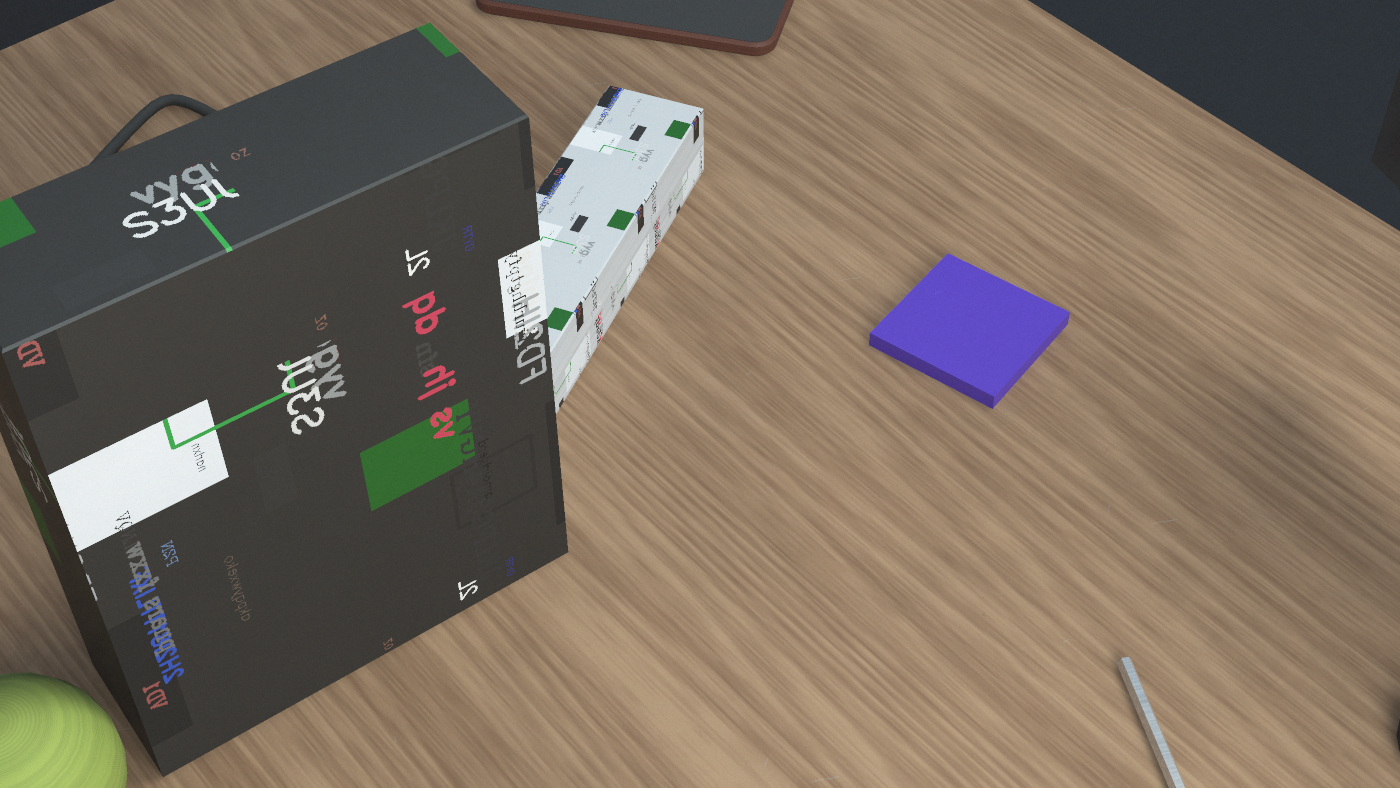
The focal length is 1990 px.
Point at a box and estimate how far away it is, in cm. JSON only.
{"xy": [284, 385], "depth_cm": 60.9}
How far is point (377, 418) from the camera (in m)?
0.645
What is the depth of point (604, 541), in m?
0.762
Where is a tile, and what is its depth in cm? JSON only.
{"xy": [969, 330], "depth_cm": 82.7}
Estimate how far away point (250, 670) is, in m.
0.684
